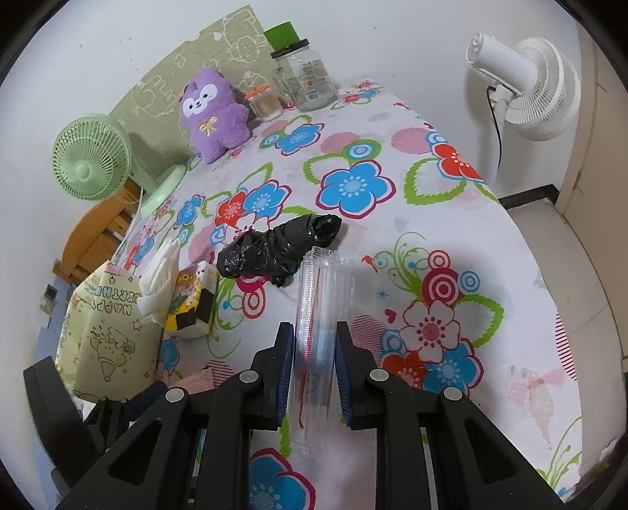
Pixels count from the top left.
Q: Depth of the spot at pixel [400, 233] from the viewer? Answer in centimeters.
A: Around 18.5 centimeters
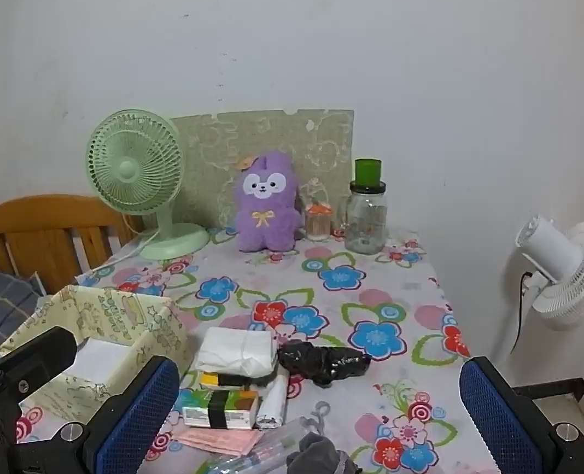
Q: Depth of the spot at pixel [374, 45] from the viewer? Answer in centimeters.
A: Around 64.1 centimeters
